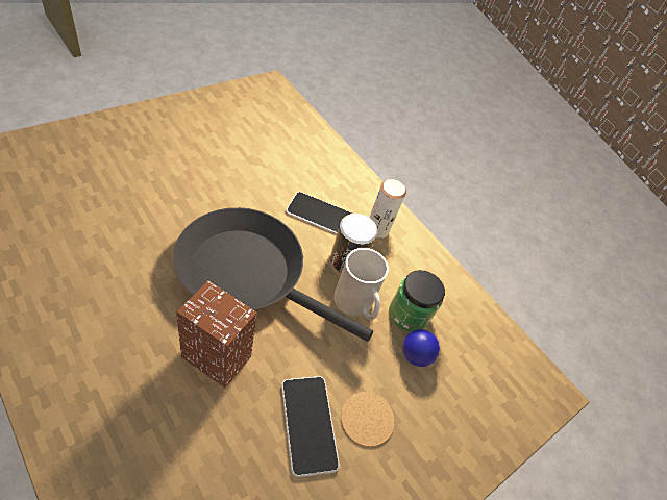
<question>For my depth test, please say which of the ball at pixel [421, 348] and the phone at pixel [316, 211] is the farther object.</question>
<answer>the phone</answer>
<question>For my depth test, please say which of the point at [294, 454] and the mug at pixel [360, 292] is the farther object.</question>
<answer>the mug at pixel [360, 292]</answer>
<question>For my depth test, please say which of the point at [186, 258] and the point at [1, 346] is the farther object.</question>
<answer>the point at [186, 258]</answer>
<question>For my depth test, please say which of the point at [303, 304] and the point at [24, 103] is the farther object.</question>
<answer>the point at [24, 103]</answer>
<question>What's the distance to the coaster at pixel [367, 419] from the camera position (cm)?</question>
<answer>around 83.5 cm</answer>
<question>Say whether the point at [268, 288] is located less than 70 cm from the camera that shot this.</question>
<answer>no</answer>
<question>The point at [442, 381] is how far from the camera (cm)?</question>
<answer>around 90.8 cm</answer>
<question>Q: distance between the ball at pixel [421, 348] and the point at [303, 304] (cm)?</question>
<answer>around 22.1 cm</answer>
